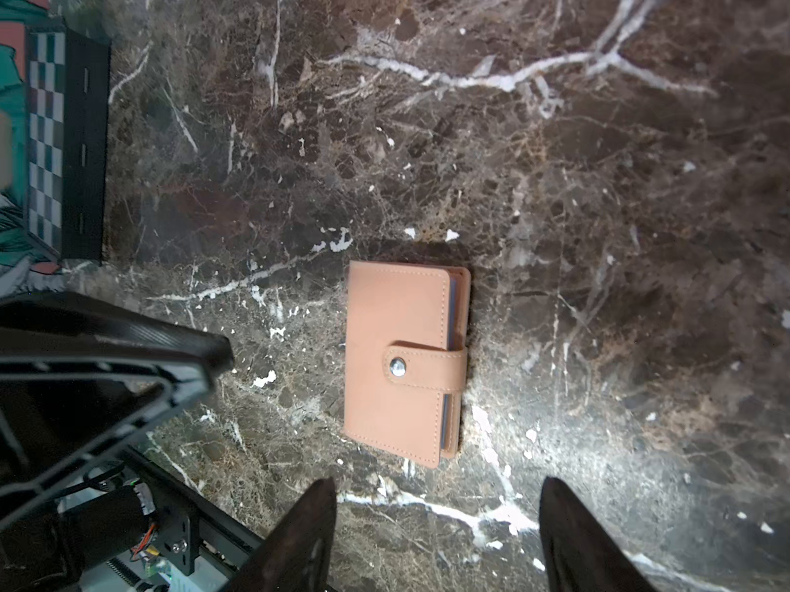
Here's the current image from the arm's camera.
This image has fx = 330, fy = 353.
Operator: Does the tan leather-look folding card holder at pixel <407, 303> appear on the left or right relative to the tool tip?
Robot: Hmm, left.
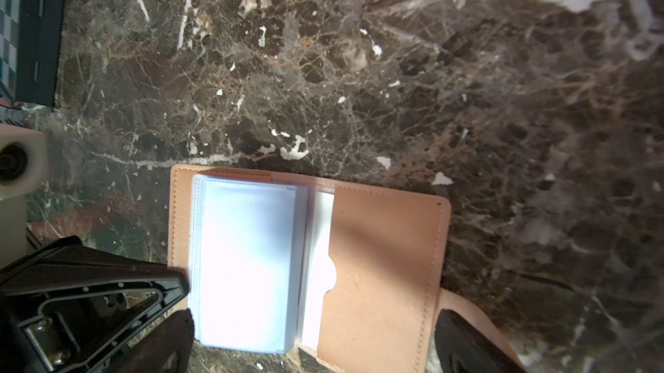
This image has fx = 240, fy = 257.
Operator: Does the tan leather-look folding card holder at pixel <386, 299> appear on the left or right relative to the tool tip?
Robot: Hmm, right.
